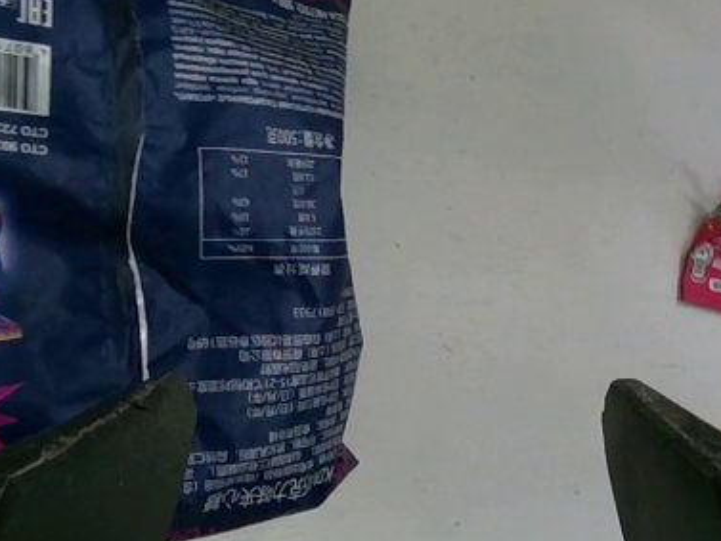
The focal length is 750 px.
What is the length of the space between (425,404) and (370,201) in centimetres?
9.8

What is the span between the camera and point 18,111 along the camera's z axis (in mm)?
211

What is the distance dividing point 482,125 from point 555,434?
0.564ft

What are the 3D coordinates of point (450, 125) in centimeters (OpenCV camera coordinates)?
(4.5, -7.1, 36.9)

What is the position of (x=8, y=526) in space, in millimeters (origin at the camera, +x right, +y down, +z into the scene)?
(-41, 30, 89)

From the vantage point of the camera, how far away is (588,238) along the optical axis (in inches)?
16.77

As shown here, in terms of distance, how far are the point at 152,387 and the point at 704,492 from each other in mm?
93

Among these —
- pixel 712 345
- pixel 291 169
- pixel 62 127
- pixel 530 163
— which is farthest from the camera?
pixel 712 345

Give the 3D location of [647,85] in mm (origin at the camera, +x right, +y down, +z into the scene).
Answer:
(182, -117, 466)

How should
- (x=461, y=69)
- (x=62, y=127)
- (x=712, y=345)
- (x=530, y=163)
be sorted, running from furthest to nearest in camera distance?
(x=712, y=345) > (x=530, y=163) > (x=461, y=69) > (x=62, y=127)

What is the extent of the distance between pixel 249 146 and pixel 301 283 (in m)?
0.046

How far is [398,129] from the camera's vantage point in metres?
0.351

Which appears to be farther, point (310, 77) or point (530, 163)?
point (530, 163)

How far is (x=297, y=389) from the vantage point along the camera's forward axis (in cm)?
24.9

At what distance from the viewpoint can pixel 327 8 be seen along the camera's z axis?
27.8cm

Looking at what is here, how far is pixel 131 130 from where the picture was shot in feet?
0.734

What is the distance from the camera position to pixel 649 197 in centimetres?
46.2

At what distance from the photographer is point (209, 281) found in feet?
0.769

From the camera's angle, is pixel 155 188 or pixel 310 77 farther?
pixel 310 77

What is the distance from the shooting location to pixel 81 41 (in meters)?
0.218

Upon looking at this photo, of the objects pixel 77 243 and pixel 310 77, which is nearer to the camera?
pixel 77 243

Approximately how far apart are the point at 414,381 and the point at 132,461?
23.5cm

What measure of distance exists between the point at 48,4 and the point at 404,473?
9.26 inches
